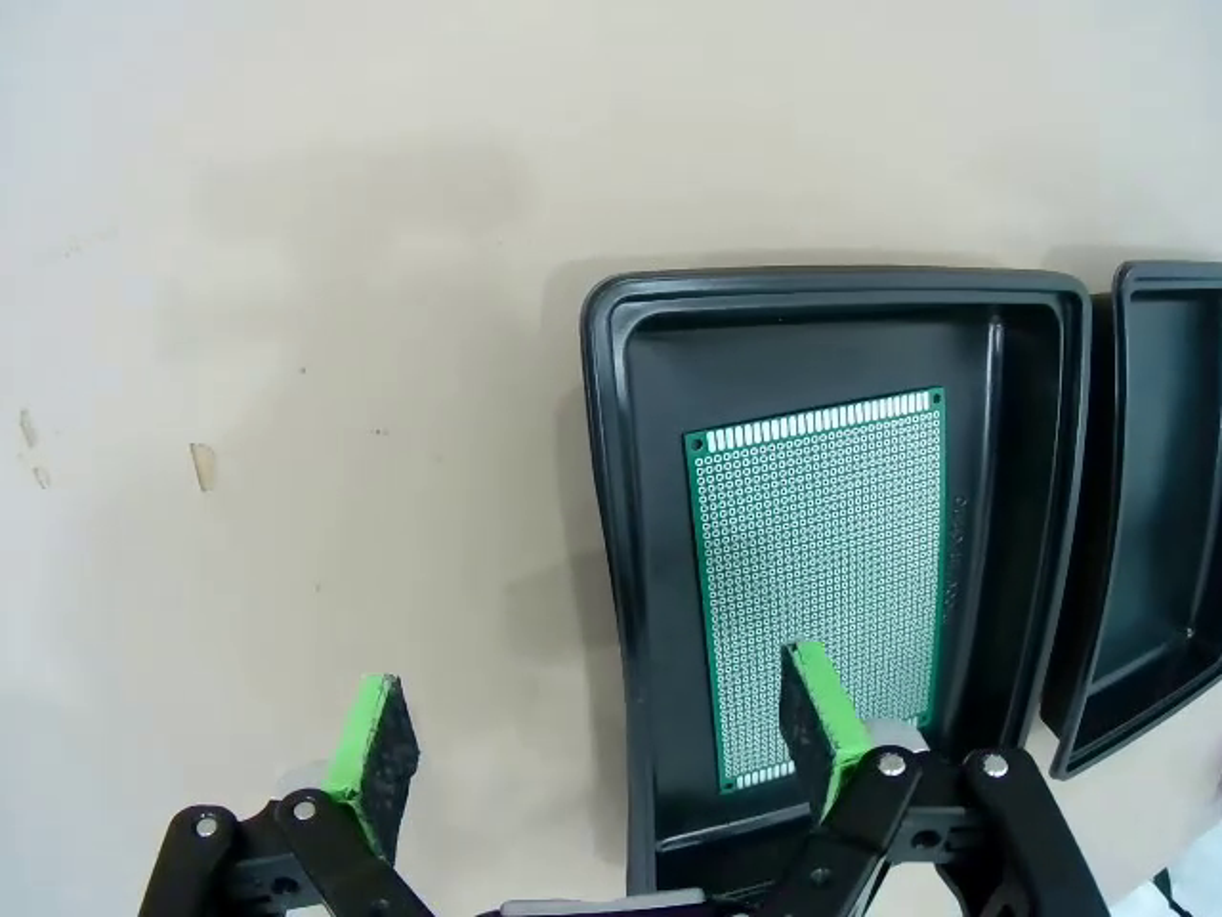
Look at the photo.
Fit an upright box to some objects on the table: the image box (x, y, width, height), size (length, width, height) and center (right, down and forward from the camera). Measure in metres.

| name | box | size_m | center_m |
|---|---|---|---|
| black plastic tray | [582, 267, 508, 625] | [0.180, 0.135, 0.032] | [0.065, 0.041, 0.173] |

